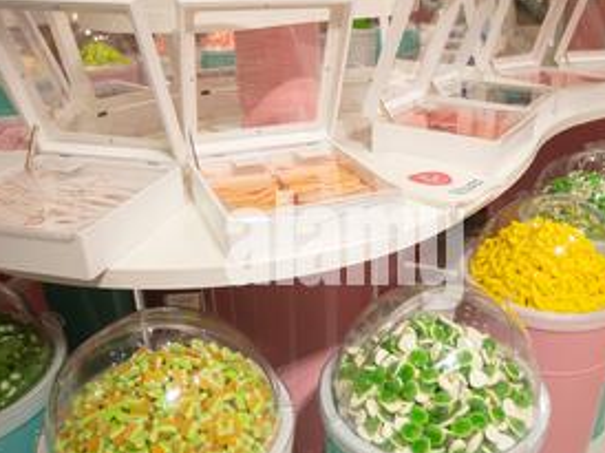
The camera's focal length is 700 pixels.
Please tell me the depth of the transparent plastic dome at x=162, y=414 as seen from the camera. around 1.15 meters
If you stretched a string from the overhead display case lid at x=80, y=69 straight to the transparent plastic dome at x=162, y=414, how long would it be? around 0.82 meters
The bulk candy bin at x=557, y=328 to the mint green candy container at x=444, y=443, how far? around 0.45 meters
